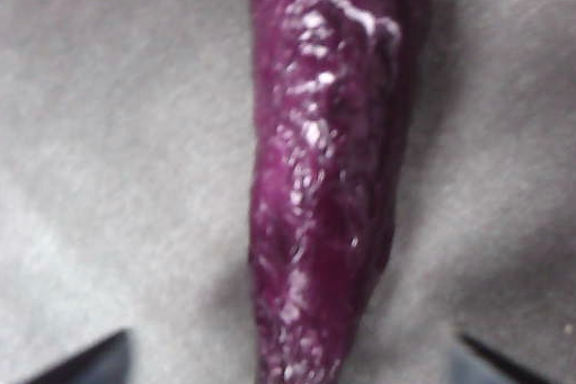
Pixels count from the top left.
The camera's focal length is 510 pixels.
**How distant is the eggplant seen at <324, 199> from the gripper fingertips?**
4.3 cm

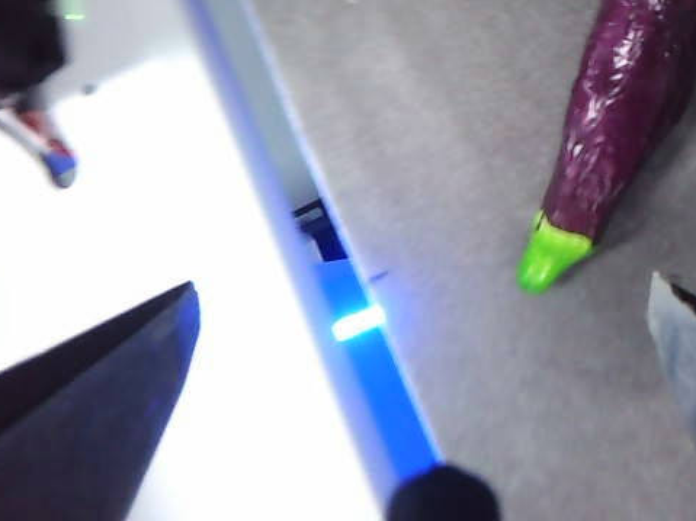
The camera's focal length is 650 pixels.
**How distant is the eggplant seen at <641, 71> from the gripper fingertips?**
11.4 cm

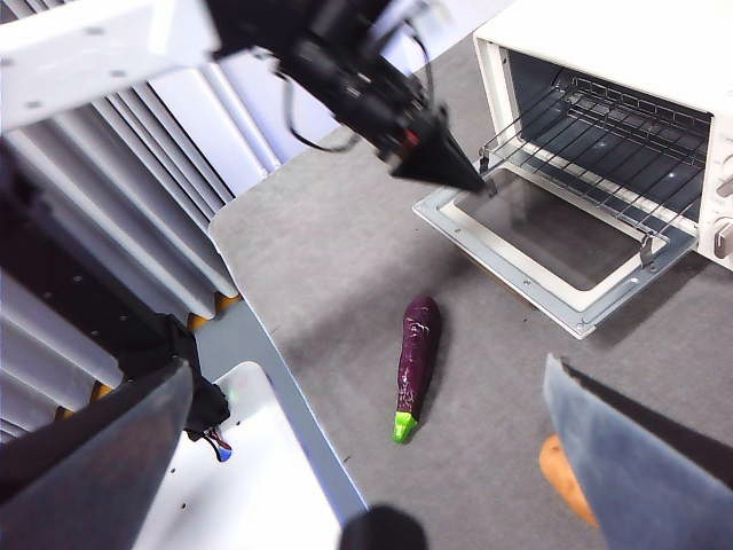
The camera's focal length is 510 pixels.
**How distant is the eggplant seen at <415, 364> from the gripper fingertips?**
44.1 cm

